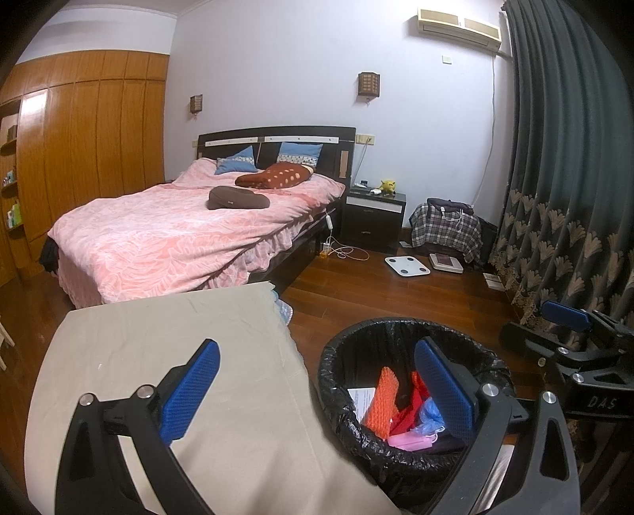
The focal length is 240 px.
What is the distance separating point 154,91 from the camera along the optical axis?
211.7 centimetres

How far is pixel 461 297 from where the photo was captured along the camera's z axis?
1.449 metres

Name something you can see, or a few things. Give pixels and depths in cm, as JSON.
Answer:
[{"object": "pink bed", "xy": [190, 234], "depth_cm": 80.4}]

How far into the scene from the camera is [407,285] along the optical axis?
155.3 centimetres

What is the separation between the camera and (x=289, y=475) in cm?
20.8

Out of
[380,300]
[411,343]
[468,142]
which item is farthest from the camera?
[468,142]

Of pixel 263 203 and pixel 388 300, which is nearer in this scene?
pixel 263 203

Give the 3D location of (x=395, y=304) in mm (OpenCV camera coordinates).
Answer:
(456, 202, 1363)

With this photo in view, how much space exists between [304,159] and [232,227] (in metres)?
1.343

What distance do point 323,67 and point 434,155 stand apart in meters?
1.356

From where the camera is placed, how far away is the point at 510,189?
1.428 m

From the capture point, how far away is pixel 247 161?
2.195 metres

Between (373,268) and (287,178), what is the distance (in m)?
0.920

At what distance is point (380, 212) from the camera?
1835 mm

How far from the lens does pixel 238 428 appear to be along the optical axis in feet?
0.850

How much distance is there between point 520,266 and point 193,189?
8.195ft

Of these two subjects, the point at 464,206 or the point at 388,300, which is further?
the point at 464,206

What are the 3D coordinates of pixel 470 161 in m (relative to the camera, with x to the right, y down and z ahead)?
(1.374, -0.972, 1.696)
